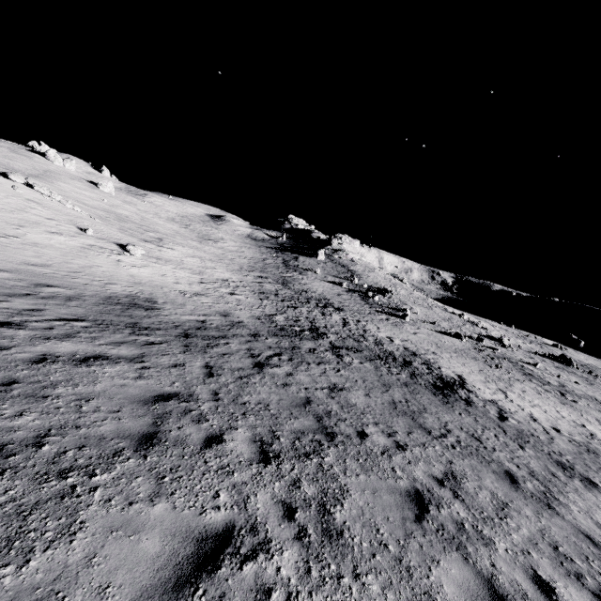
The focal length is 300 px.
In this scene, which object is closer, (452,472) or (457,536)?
(457,536)

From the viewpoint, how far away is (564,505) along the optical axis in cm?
752

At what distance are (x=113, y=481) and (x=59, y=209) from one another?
30.9 meters

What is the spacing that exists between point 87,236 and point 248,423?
25536 millimetres

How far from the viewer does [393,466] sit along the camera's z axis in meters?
6.91

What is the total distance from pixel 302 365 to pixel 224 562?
9872mm

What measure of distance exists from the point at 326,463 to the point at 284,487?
1390 millimetres

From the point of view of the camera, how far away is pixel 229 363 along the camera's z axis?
429 inches

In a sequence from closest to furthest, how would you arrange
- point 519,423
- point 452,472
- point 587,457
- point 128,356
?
point 452,472
point 128,356
point 587,457
point 519,423

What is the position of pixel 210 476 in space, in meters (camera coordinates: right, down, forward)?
(-1.44, 2.82, 4.81)

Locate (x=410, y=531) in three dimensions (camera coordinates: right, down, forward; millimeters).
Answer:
(1819, 3800, 4953)

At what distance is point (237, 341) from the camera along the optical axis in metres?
14.4

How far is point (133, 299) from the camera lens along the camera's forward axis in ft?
54.7

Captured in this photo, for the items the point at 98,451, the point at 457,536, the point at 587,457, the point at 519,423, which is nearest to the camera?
the point at 98,451

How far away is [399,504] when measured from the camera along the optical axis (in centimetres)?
555

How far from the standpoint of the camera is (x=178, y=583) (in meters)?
3.09

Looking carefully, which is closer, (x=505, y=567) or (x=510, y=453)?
(x=505, y=567)

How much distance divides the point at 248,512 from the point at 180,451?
1666 mm

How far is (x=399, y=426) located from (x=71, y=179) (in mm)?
68304

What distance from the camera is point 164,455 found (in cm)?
499

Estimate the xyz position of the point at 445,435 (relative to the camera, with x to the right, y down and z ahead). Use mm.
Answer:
(4745, 4407, 9828)

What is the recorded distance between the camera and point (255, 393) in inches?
347
